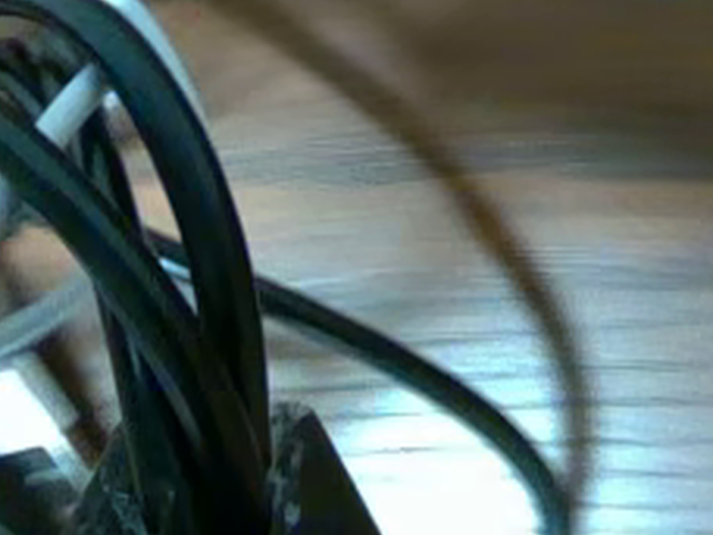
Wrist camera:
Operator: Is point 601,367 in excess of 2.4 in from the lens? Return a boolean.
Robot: True
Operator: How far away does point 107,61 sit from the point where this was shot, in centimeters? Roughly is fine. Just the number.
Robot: 10
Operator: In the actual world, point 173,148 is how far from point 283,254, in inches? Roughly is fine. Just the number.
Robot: 2
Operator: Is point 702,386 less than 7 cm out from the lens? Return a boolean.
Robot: False
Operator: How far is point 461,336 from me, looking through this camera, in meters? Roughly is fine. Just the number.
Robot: 0.15
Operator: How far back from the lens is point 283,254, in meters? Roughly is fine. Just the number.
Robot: 0.15
